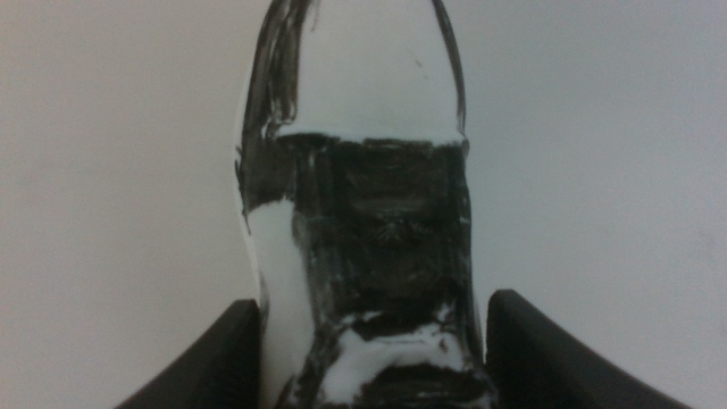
Input: Which is closest to the camera between the shoe seen at (364,170) and point (113,156)? Reply in plain English.
Output: I'd say the shoe seen at (364,170).
Input: Does point (84,326) or point (272,269) sit farther from the camera? Reply in plain English.
Output: Point (84,326) is more distant.
Input: If you stretched a string from point (113,156) straight to the shoe seen at (364,170), how long would it be? (Unit: mm) Reply in plain English.
Output: The distance is about 81 millimetres.
